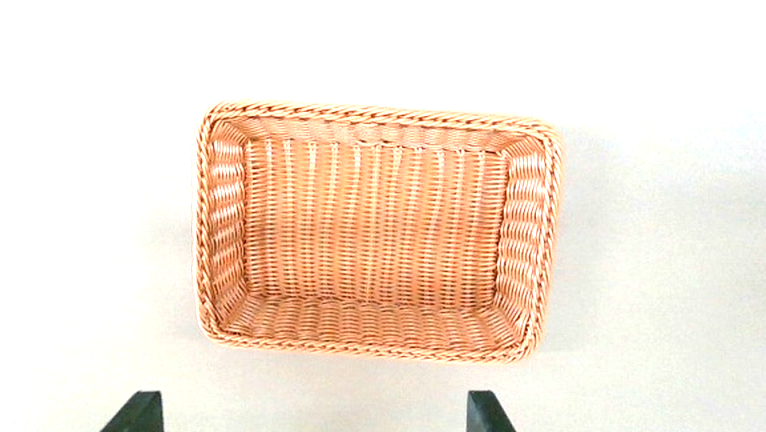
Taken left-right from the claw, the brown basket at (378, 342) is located 4 centimeters right.
